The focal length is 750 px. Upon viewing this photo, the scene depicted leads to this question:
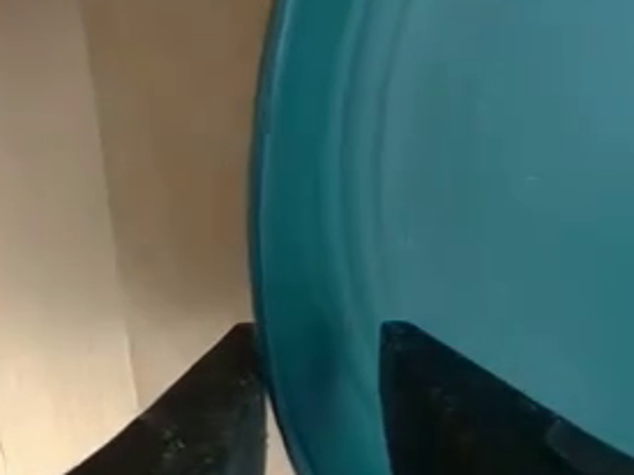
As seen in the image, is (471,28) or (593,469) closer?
(593,469)

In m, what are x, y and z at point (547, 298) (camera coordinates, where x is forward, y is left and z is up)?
(0.130, -0.039, -0.010)

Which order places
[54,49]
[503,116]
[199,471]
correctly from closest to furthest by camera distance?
1. [199,471]
2. [54,49]
3. [503,116]

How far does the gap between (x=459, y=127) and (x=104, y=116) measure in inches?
2.09

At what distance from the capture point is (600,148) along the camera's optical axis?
124 mm

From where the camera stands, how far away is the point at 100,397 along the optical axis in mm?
115

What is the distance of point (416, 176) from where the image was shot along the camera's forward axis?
0.381 feet

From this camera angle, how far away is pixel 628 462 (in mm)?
68

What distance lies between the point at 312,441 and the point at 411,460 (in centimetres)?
2.2

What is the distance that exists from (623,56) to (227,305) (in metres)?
0.073

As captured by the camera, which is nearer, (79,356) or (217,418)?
(217,418)

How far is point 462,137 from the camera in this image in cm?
11.7

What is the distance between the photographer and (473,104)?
11.5 centimetres

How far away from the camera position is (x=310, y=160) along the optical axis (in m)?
0.104

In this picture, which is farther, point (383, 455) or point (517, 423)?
point (383, 455)

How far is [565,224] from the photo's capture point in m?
0.127

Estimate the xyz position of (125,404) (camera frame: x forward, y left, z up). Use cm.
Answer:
(11.7, 3.0, -2.6)

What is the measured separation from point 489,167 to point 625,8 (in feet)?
0.103

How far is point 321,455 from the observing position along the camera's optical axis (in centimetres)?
11.1

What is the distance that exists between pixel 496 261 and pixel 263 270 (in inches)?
1.73

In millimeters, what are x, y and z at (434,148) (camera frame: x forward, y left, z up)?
(116, -18, 14)

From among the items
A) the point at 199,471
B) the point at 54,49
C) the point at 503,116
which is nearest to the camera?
the point at 199,471

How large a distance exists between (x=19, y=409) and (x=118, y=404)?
0.015m
